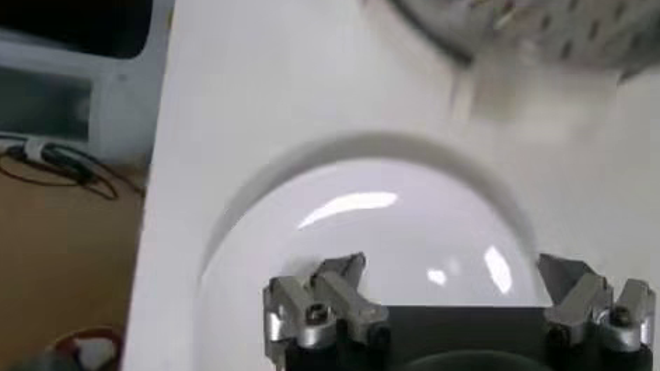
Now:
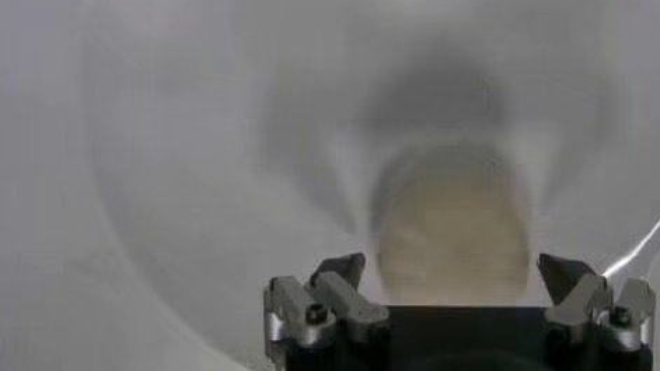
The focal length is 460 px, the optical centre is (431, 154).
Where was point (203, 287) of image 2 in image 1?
out of view
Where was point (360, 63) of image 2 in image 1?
hidden
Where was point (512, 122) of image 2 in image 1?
hidden
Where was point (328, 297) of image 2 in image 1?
on the gripper
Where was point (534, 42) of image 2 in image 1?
[449, 299]
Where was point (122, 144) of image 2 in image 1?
[210, 335]
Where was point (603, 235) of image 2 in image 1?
out of view
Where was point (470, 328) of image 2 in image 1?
on the gripper
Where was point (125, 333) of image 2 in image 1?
out of view
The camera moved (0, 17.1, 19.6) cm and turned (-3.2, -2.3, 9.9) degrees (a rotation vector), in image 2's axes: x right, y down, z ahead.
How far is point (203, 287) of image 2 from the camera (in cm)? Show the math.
Same point in image 1: out of view, so can't triangulate
Estimated depth ≈ 23.6 cm
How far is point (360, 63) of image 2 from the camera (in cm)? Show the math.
Same point in image 1: hidden, so can't triangulate
Estimated depth ≈ 24.3 cm
